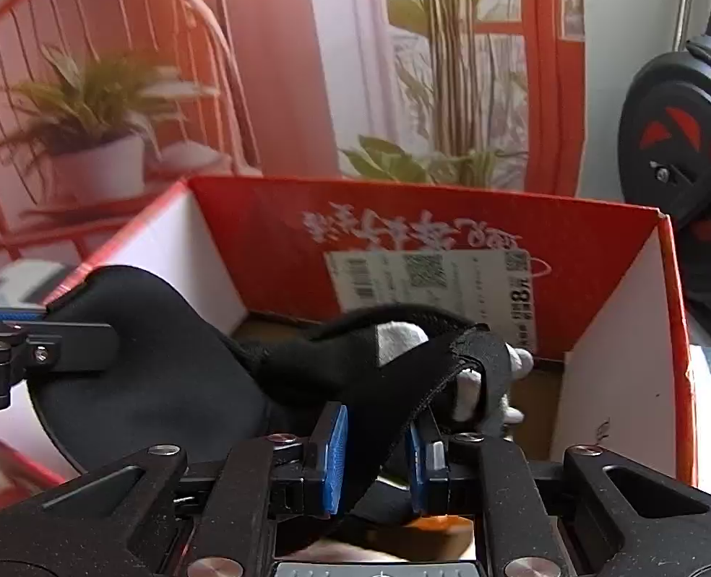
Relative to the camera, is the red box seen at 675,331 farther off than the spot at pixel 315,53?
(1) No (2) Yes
1

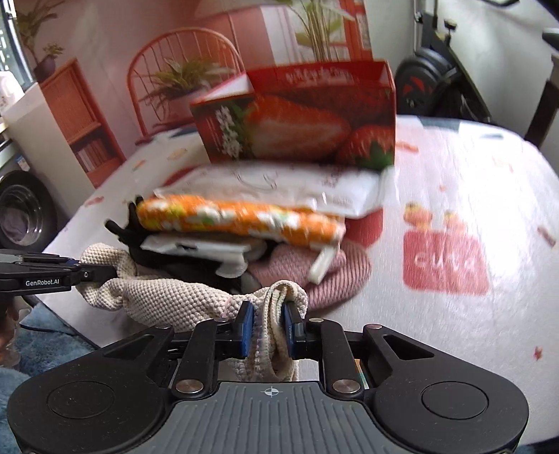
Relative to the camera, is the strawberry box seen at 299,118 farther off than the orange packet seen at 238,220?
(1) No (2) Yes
2

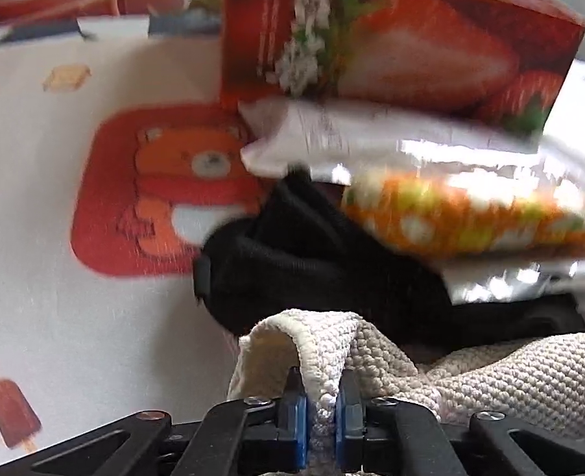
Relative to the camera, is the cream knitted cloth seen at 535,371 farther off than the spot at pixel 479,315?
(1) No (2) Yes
1

